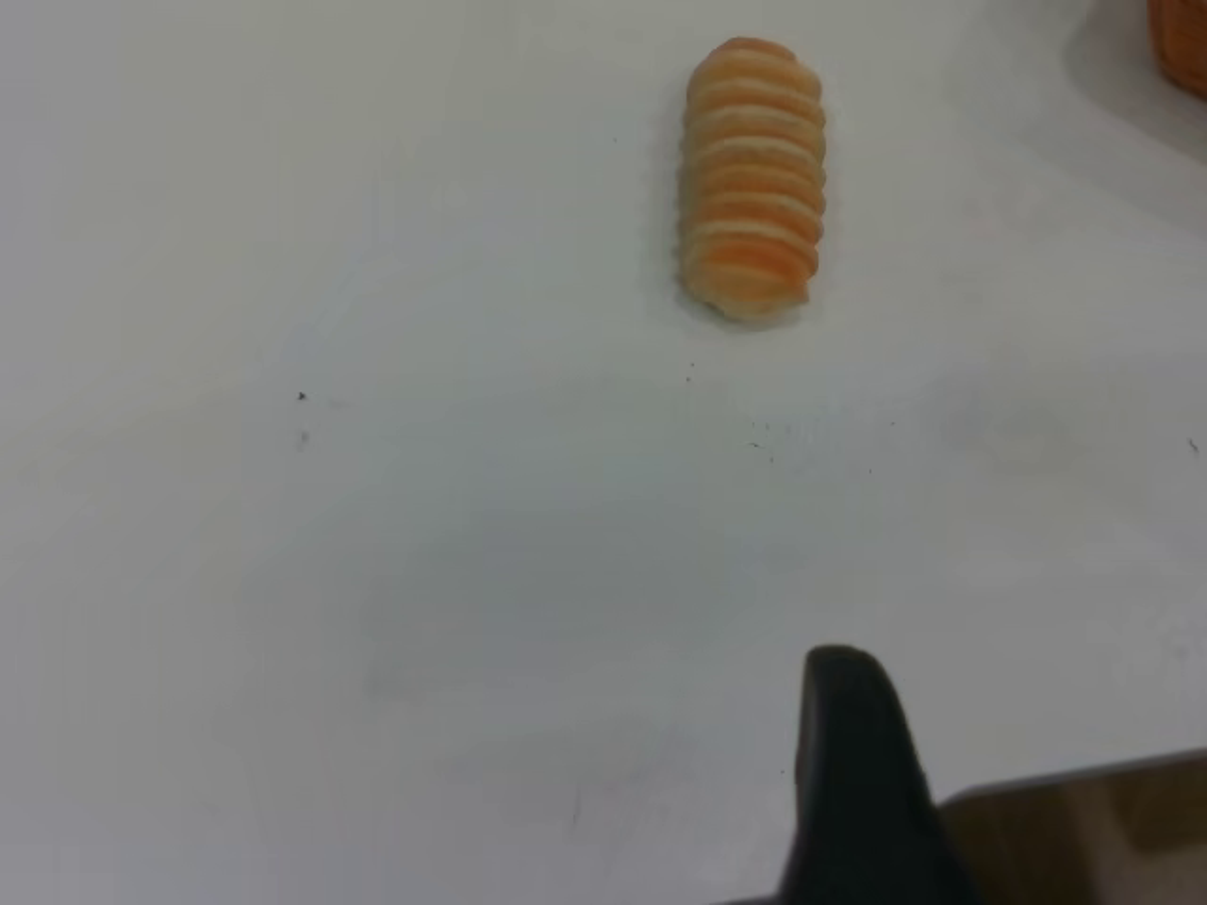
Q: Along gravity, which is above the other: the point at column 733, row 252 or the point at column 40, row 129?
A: The point at column 733, row 252
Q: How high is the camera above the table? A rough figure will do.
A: 429 mm
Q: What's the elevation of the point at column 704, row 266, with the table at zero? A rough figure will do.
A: 29 mm
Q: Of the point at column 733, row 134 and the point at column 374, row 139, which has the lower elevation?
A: The point at column 374, row 139
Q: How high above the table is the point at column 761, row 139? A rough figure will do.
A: 41 mm
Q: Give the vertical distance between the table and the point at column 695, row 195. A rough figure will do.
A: 27 mm
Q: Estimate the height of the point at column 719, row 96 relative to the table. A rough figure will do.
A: 37 mm
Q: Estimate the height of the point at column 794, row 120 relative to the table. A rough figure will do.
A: 36 mm
